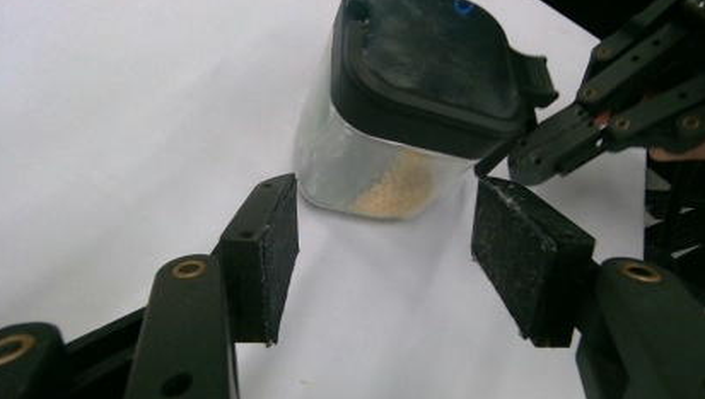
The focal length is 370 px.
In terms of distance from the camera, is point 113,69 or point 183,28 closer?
point 113,69

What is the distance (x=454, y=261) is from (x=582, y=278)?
13.5 cm

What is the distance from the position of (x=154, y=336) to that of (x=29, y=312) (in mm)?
120

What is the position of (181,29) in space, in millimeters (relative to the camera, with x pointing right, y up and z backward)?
(-100, 100, -215)

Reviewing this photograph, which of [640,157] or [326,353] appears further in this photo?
[640,157]

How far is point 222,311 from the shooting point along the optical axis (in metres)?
0.059

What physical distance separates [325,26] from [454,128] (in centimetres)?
16.9

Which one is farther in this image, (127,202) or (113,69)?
(113,69)

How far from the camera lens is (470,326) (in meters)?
0.191

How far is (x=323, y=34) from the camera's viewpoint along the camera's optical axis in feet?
0.836

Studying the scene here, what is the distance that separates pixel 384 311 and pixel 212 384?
14.0 cm

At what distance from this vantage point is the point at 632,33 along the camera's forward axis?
0.167 metres

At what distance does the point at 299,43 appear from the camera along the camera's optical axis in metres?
0.243

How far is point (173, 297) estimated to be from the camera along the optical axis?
0.062 meters

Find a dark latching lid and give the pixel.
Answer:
(432, 57)

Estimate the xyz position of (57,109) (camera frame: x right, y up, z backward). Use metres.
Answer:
(-0.137, 0.042, -0.169)

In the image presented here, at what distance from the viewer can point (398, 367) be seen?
0.169 m

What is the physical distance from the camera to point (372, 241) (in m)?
0.194
